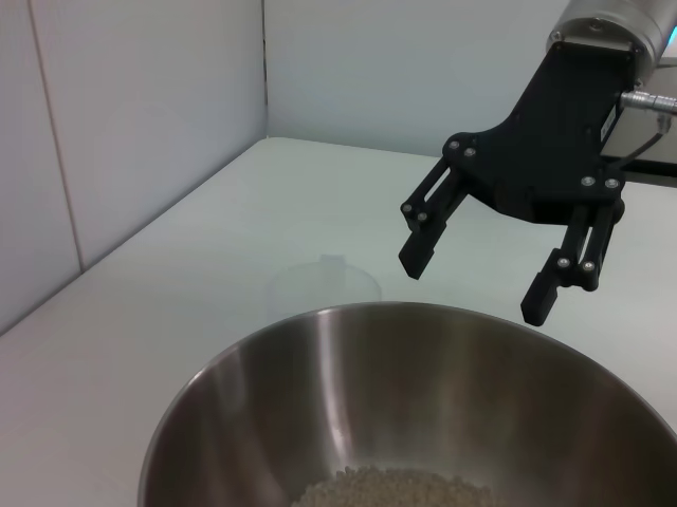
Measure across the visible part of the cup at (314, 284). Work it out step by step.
Real span ≈ 9.2 cm
Edge pixels: (265, 295), (369, 273)
Apparent span = sqrt((369 - 265)^2 + (295 - 273)^2) = 106 px
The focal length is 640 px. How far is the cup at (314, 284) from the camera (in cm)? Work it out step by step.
Distance = focal length * real span / apparent span = 640 * 9.2 / 106 = 55.5 cm
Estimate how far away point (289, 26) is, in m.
0.802
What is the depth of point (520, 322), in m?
0.497
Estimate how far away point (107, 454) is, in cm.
37.9
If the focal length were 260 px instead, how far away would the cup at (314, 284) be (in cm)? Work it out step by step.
Distance = focal length * real span / apparent span = 260 * 9.2 / 106 = 22.6 cm
